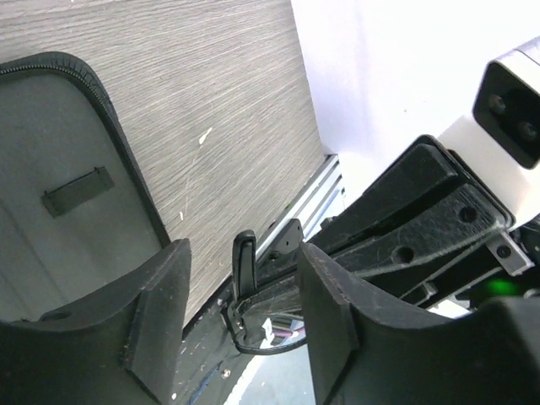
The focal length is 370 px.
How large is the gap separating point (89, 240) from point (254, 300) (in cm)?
14.9

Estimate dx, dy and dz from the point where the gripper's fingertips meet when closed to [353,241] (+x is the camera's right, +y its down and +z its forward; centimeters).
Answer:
(5.4, 0.1, 3.6)

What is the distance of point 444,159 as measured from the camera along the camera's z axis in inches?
7.14

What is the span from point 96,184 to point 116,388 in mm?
217

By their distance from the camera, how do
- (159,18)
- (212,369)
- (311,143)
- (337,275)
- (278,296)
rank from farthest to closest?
(311,143) > (212,369) > (159,18) > (278,296) > (337,275)

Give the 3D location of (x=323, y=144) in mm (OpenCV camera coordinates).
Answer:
(98, -107, 683)

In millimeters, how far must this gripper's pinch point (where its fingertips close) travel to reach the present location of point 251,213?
303

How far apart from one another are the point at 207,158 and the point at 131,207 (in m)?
0.12

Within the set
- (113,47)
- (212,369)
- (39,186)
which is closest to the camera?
(39,186)

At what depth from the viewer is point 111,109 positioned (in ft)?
0.82

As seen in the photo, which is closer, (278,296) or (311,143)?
(278,296)

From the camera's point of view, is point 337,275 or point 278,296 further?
point 278,296

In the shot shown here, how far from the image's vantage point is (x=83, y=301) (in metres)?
0.08

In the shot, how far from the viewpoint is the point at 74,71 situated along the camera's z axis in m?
0.23

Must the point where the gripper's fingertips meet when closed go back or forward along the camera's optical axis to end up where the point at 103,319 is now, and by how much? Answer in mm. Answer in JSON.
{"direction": "back", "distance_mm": 83}

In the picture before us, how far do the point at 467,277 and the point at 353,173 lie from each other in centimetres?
51.0

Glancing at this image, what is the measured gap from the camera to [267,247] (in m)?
0.48

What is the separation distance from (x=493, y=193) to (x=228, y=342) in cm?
31.4

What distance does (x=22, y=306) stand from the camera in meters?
0.21

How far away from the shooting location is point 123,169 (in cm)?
26.9

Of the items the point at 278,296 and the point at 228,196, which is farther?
the point at 228,196

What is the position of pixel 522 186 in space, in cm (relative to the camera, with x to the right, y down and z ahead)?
(11.5, -0.8, 17.2)

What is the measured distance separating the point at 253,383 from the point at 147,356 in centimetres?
41.0

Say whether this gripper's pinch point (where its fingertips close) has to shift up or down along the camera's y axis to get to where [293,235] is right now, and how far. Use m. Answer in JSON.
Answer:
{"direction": "down", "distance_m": 0.029}

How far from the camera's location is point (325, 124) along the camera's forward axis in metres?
0.66

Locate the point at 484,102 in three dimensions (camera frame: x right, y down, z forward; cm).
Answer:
(9.9, -4.6, 17.3)

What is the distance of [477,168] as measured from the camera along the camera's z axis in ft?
0.60
